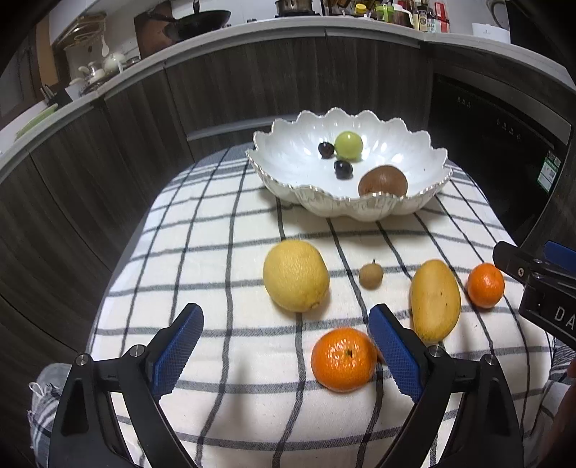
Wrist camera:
In terms of depth, which comes first from the camera: point column 332, row 213 or point column 402, row 313? point column 402, row 313
Looking at this photo, what's the depth of point column 383, row 298 in cm? 18.8 cm
How long would a straight line from point column 251, row 383 to point column 162, row 155 be in cm? 99.9 cm
Given point column 455, row 194 and point column 162, row 155, return the one closer to the camera. point column 455, row 194
depth from camera for point column 282, row 316
Report lengths in cm. 18.9 cm
what is distance of point column 251, row 383 to the camera
Report lengths in cm. 15.0 cm
Please give distance of point column 383, row 298 from point column 332, row 213. Report lengths in cm. 9.9 cm
